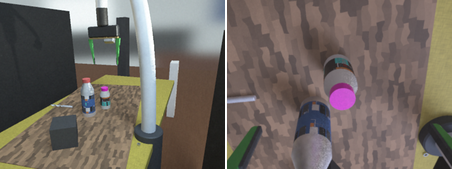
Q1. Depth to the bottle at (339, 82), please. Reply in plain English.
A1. The distance between the lens and the bottle at (339, 82) is 0.216 m.

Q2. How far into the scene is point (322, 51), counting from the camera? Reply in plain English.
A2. Measured from the camera, point (322, 51) is 0.277 m away.

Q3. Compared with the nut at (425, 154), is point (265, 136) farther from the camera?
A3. No.

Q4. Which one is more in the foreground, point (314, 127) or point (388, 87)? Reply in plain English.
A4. Comparing point (314, 127) with point (388, 87), the nearer to the camera is point (314, 127).

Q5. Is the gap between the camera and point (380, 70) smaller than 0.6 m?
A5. Yes.

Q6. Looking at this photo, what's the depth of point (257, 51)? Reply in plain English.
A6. Point (257, 51) lies at roughly 0.268 m from the camera.

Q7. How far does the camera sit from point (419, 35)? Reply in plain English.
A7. From the viewpoint of this photo, point (419, 35) is 0.276 m away.

